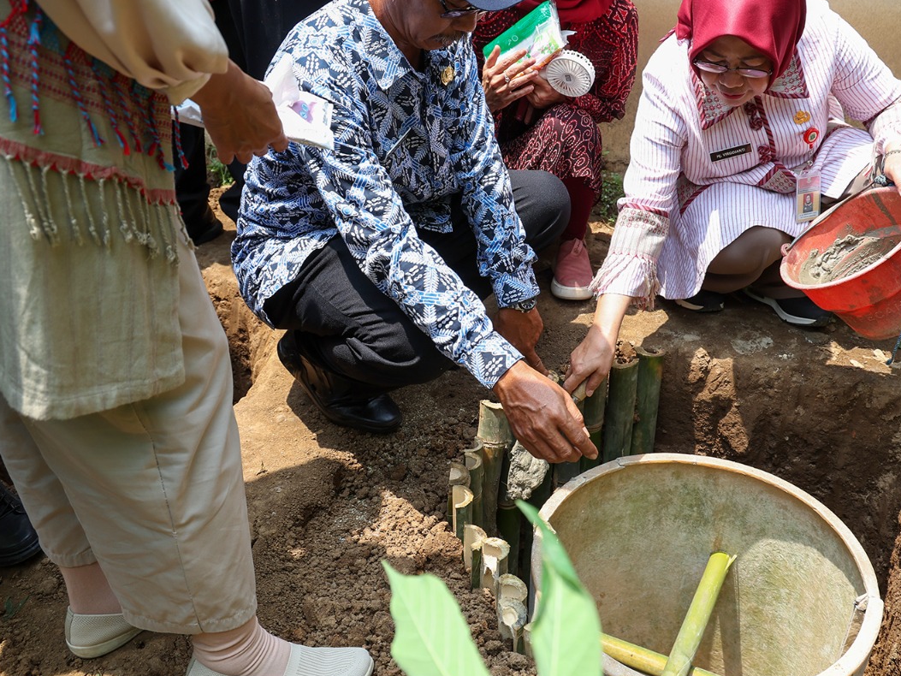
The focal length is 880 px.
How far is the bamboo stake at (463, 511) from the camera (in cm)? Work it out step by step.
Endpoints: (463, 485), (459, 538)
True span ≈ 12.9 cm
Span in pixels = √((463 − 459)² + (538 − 485)²) = 53 px
Depth = focal length × true span ÷ span in pixels = 880 × 12.9 ÷ 53 = 214.2 cm
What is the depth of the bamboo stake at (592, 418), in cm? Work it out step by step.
Endpoints: (604, 377), (595, 465)
True span ≈ 26.0 cm
Span in pixels = √((604 − 595)² + (465 − 377)²) = 88 px
Depth = focal length × true span ÷ span in pixels = 880 × 26.0 ÷ 88 = 260.0 cm
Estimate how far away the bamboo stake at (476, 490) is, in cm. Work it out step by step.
Endpoints: (472, 448), (481, 527)
True span ≈ 20.1 cm
Span in pixels = √((481 − 472)² + (527 − 448)²) = 80 px
Depth = focal length × true span ÷ span in pixels = 880 × 20.1 ÷ 80 = 221.1 cm
